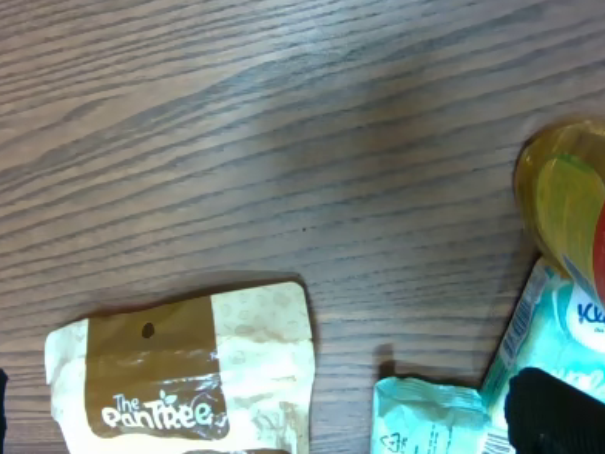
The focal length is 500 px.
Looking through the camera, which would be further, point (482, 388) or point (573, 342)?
point (482, 388)

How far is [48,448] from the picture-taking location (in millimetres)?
305

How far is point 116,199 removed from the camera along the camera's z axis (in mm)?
240

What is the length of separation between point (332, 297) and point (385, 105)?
0.092 metres

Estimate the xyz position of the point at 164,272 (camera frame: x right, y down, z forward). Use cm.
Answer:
(-7.0, 2.3, 25.0)

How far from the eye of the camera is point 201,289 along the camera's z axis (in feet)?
0.823

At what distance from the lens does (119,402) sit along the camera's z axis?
0.234 m

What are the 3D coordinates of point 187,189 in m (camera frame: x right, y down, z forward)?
(-0.055, -0.018, 0.233)

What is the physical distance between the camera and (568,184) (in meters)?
0.165

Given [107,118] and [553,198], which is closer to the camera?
[553,198]

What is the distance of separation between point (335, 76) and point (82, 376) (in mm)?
186

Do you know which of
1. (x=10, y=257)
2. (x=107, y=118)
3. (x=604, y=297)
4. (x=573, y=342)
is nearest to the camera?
(x=604, y=297)

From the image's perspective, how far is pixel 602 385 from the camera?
8.16 inches

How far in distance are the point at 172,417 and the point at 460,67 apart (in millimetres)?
198

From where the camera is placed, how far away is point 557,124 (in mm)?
203

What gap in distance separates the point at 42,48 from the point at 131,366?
0.507 ft

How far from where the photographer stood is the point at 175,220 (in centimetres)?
23.9

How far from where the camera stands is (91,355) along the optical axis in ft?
0.800

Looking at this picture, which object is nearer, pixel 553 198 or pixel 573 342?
pixel 553 198

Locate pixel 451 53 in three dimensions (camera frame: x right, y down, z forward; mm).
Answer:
(58, -69, 199)

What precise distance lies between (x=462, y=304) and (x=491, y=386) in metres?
0.039

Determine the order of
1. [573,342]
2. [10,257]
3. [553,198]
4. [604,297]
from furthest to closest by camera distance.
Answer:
[10,257] > [573,342] > [553,198] > [604,297]
